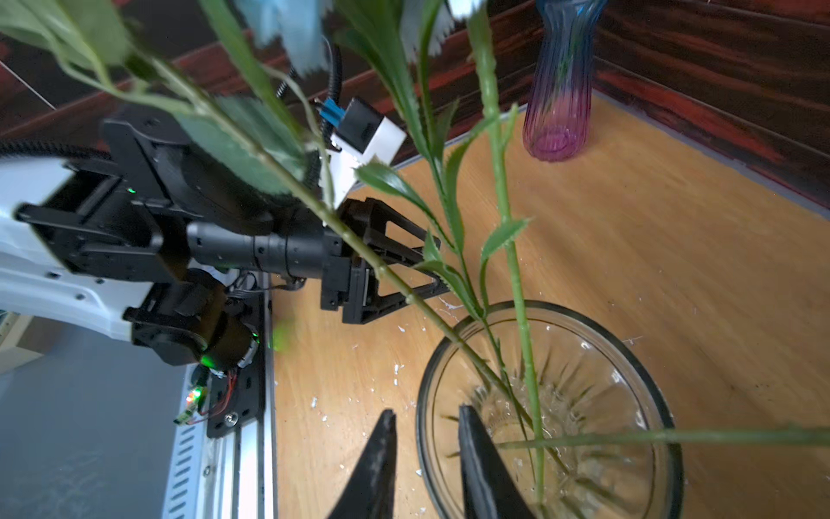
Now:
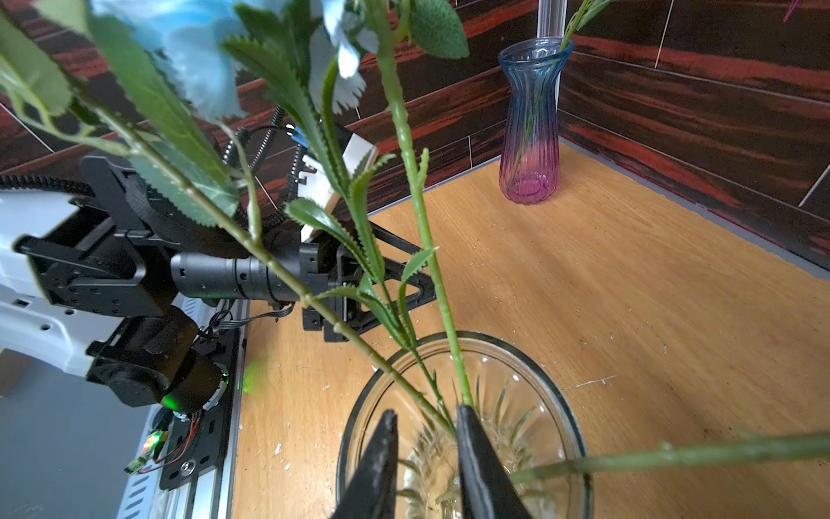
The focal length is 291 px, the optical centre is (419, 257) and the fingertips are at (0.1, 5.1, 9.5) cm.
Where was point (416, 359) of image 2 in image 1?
[482, 327]
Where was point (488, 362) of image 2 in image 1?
[552, 330]
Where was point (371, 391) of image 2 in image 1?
[437, 359]
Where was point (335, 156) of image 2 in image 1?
[426, 115]
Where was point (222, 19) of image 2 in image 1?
out of view
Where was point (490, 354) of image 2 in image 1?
[556, 322]
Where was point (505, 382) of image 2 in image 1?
[572, 350]
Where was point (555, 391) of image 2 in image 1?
[632, 361]
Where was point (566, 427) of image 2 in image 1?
[647, 398]
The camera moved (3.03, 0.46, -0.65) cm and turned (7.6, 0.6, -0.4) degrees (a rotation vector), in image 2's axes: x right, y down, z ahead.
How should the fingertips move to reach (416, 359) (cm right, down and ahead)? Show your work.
Match in image 1: (482, 327)
Lens distortion: small
Without the rotation = (482, 327) rotated by (-7.6, -0.6, 0.4) degrees = (481, 370)
Shift in x = 481 - 416 = 65 px
Pixels from centre = 481 - 419 = 62 px
Depth = (focal length * move right - pixels from centre * move ahead) / shift = (291 * 3.03 - 62 * (-0.65)) / 65 = (881.73 - (-40.3)) / 65 = 922.03 / 65 = 14.2 cm
Right of the camera: about -0.2 cm
Down from the camera: about 4.7 cm
Offset = (right, down, depth) - fingertips = (-0.2, 4.7, 14.2) - (0.1, 5.1, 9.5) = (-0.3, -0.4, 4.7) cm
Would closing now pinch that exact spot? no
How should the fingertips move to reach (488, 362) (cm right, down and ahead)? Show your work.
Match in image 1: (552, 330)
Lens distortion: small
Without the rotation = (552, 330) rotated by (-7.6, -0.6, 0.4) degrees = (553, 373)
Shift in x = 553 - 488 = 65 px
Pixels from centre = 553 - 419 = 134 px
Depth = (focal length * move right - pixels from centre * move ahead) / shift = (291 * 3.03 - 134 * (-0.65)) / 65 = (881.73 - (-87.1)) / 65 = 968.83 / 65 = 14.9 cm
Right of the camera: about 3.5 cm
Down from the camera: about 5.0 cm
Offset = (right, down, depth) - fingertips = (3.5, 5.0, 14.9) - (0.1, 5.1, 9.5) = (3.4, -0.1, 5.4) cm
Would closing now pinch that exact spot? no
